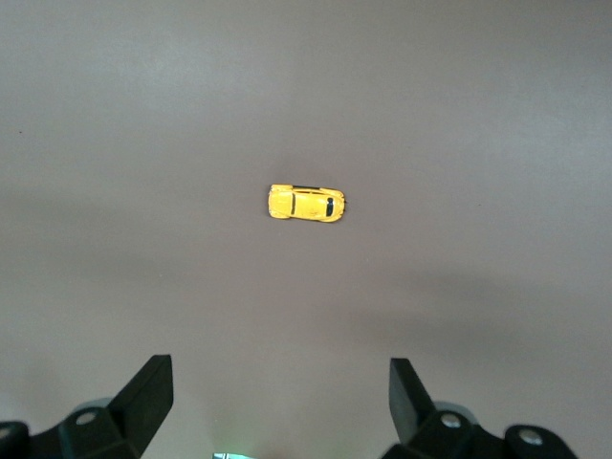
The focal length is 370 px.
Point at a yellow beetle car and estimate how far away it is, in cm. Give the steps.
Position in the image: (290, 201)
Opposite edges: (269, 200), (344, 206)
Size in the image = √((344 − 269)² + (206 − 200)²) = 75 px
Real size ≈ 10.5 cm
Depth = focal length × real size / size in the image = 370 × 10.5 / 75 = 51.8 cm
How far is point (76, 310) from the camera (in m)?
0.586
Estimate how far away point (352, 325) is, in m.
0.564
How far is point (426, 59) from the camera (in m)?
0.486
